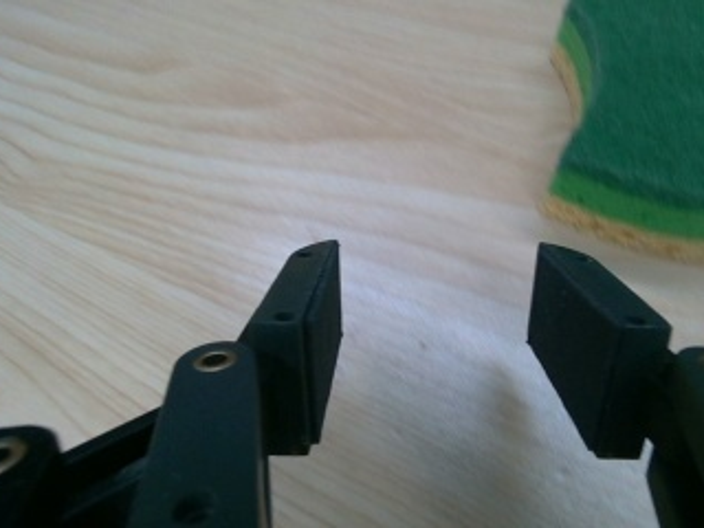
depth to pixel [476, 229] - 0.144 metres
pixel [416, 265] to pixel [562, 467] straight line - 0.065 metres
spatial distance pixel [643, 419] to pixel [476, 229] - 0.082 metres
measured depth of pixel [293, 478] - 0.113 metres
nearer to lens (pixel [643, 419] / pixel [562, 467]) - pixel [643, 419]
